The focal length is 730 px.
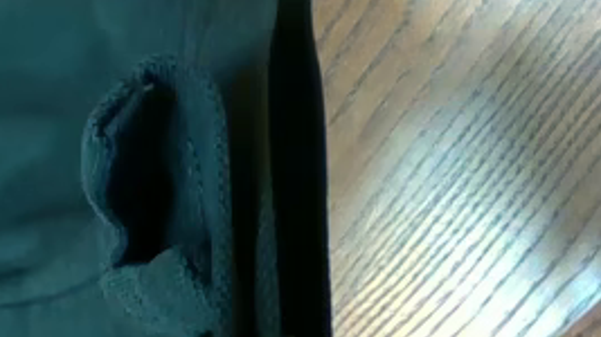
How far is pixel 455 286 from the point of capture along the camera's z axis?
274 mm

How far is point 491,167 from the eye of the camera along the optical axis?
0.256 m

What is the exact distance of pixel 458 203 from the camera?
0.263 meters

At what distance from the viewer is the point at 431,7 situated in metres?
0.242

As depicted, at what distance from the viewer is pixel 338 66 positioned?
0.257 m

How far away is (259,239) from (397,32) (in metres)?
0.161

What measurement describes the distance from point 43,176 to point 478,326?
0.179 meters

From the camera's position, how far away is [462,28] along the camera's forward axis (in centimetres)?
24.2

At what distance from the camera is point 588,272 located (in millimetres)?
260

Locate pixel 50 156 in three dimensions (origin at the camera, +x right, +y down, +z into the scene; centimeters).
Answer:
(-10.2, -0.5, 29.0)

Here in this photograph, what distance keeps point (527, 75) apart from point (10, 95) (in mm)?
198

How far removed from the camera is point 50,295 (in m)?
0.313

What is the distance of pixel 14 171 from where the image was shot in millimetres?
297

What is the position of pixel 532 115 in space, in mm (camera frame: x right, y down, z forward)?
(76, -18, 247)

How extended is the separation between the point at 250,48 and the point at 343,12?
0.035 meters

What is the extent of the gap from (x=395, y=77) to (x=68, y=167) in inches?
5.29

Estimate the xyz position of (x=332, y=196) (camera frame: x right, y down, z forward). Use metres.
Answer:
(0.011, 0.010, 0.274)
